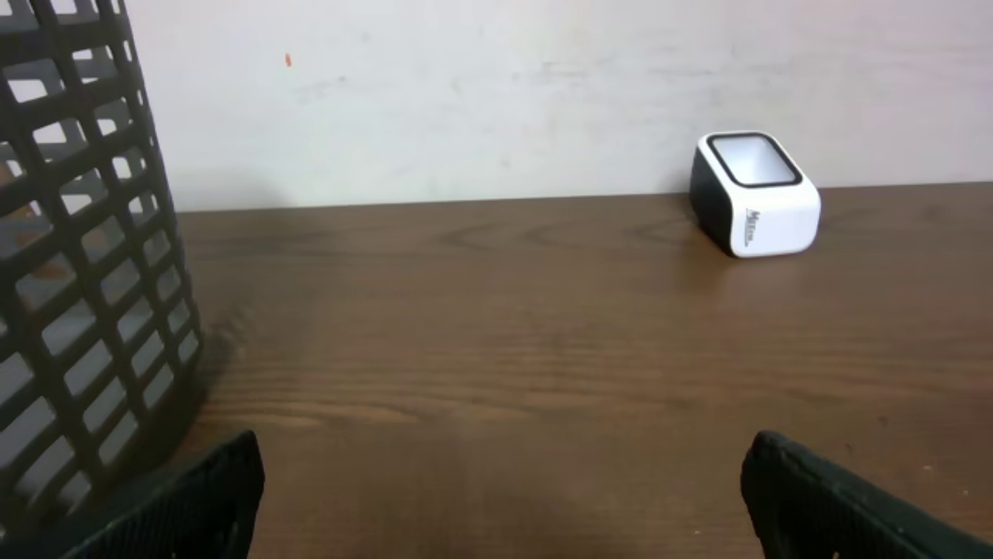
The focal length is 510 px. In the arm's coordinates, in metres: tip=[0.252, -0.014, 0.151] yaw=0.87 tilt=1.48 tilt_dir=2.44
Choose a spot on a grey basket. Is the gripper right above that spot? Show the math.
Grey basket: at (98, 309)
Going straight down, the gripper lands: below the image
Error right in the image ≈ -0.182 m
Error up in the image ≈ 0.120 m
Image right, in the arm's axes = (cos(yaw), sin(yaw)) = (cos(0.87), sin(0.87)) = (0.645, 0.764)
Image up, in the arm's axes = (-sin(yaw), cos(yaw)) = (-0.764, 0.645)
Move = error right × image right + error up × image up = -0.182 × (0.645, 0.764) + 0.120 × (-0.764, 0.645) = (-0.209, -0.062) m
Goal = tip + move = (0.252, -0.014) + (-0.209, -0.062) = (0.043, -0.076) m
Distance to move = √((-0.209)² + (-0.062)²) = 0.218 m
Lined up (within 0.02 m)? 0.218 ≥ 0.02, so no
